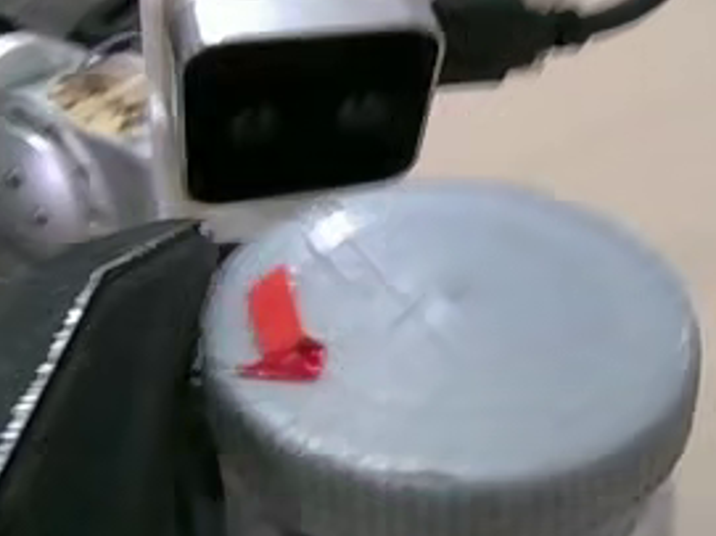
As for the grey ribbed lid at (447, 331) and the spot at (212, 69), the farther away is the spot at (212, 69).
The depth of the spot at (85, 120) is 27.5 centimeters.
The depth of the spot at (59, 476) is 6.8 centimeters.
